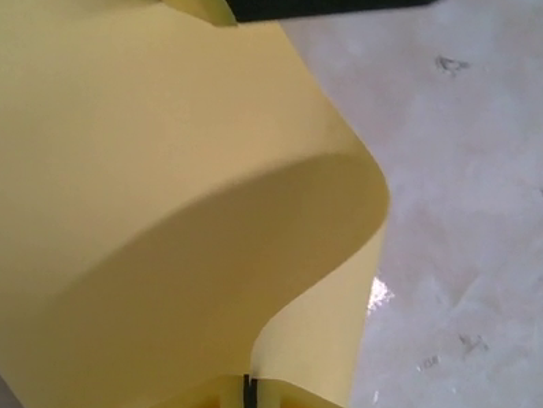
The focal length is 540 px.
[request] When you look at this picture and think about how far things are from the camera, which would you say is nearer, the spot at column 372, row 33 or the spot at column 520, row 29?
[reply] The spot at column 372, row 33 is nearer the lens.
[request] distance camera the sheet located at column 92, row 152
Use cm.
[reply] 12 centimetres.
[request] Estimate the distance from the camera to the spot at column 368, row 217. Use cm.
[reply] About 14 centimetres.
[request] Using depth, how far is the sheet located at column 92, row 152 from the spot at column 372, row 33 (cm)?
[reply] 8 centimetres
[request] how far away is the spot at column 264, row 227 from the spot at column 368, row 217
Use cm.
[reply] It comes to 3 centimetres.
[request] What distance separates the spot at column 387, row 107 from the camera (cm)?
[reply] 15 centimetres.
